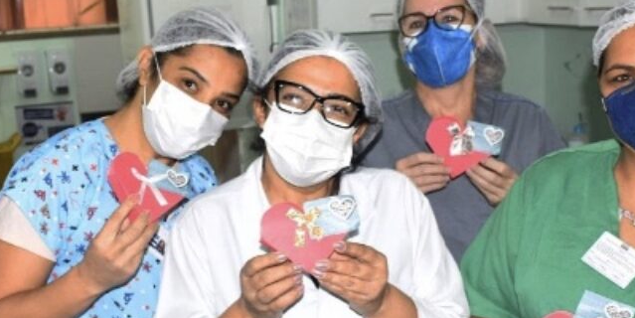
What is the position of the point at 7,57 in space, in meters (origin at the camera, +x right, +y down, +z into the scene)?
(-2.37, -0.78, 6.37)

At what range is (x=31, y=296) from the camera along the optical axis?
151cm

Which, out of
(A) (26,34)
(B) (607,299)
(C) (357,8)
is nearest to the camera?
(B) (607,299)

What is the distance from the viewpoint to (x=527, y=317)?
1.60 m

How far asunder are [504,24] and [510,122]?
6.48ft

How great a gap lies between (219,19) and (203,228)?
45 cm

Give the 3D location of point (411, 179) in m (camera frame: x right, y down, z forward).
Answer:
(0.22, 0.05, 2.03)

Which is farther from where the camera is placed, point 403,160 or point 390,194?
point 403,160

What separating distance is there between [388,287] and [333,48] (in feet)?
1.54

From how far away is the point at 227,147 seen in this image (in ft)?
13.3

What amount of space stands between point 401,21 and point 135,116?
2.93 feet

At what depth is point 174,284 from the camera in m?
1.54

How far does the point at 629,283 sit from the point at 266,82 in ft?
2.48

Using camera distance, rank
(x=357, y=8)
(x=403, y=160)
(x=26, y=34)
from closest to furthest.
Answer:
(x=403, y=160)
(x=357, y=8)
(x=26, y=34)

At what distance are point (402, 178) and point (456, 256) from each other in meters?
0.47

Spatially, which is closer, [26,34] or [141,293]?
[141,293]

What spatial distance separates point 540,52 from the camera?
4.55 m

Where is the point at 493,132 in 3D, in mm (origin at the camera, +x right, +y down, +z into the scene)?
(429, -64, 2105)

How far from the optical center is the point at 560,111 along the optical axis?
175 inches

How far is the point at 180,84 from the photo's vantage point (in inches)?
67.2

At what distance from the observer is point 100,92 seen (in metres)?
6.63

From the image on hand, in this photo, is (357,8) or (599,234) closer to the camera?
(599,234)

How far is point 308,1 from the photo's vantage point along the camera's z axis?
3.74 meters
